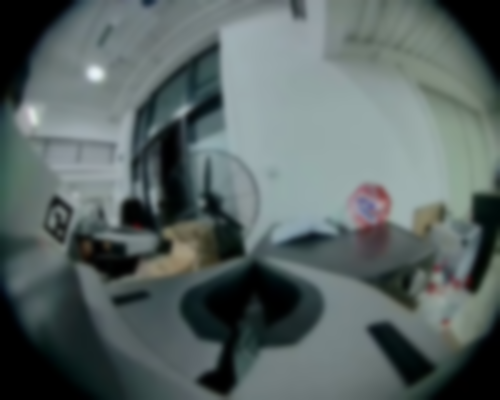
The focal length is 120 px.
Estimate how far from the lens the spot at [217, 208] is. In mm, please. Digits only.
846
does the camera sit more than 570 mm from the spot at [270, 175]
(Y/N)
Y
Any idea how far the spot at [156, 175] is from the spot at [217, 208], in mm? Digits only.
2115
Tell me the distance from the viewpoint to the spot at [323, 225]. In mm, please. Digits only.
456
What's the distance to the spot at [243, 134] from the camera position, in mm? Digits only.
1048
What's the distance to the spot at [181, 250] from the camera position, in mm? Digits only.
1192
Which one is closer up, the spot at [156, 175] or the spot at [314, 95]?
spot at [314, 95]
